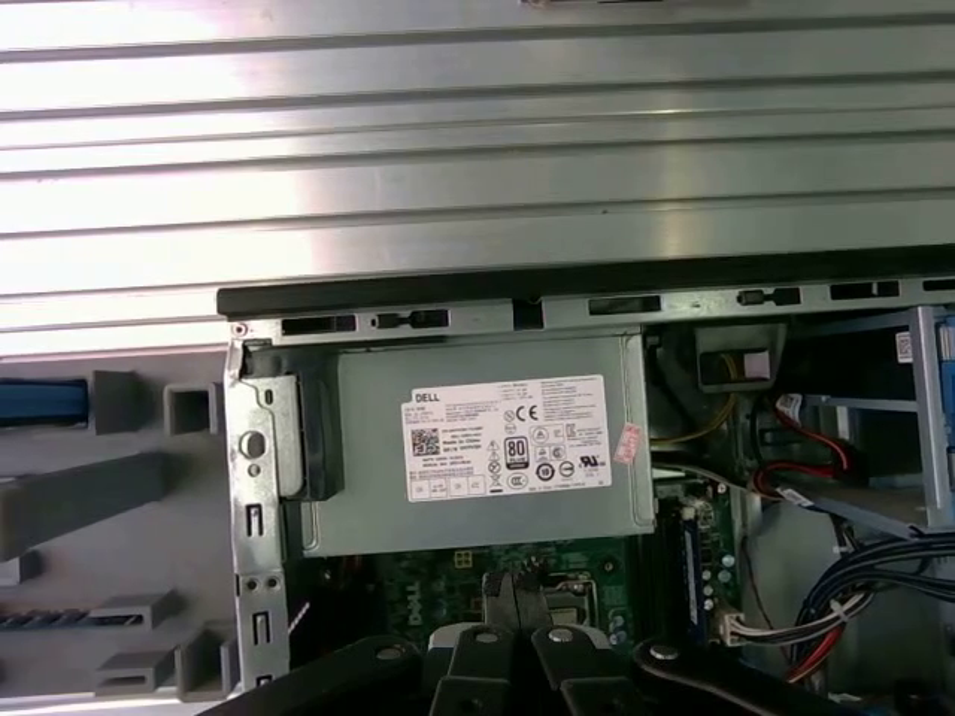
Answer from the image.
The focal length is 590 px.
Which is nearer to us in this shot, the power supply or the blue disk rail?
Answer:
power supply
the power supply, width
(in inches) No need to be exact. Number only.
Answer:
3
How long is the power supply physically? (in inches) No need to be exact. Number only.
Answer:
5
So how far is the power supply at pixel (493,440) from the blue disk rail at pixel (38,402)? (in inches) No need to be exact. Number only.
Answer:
10
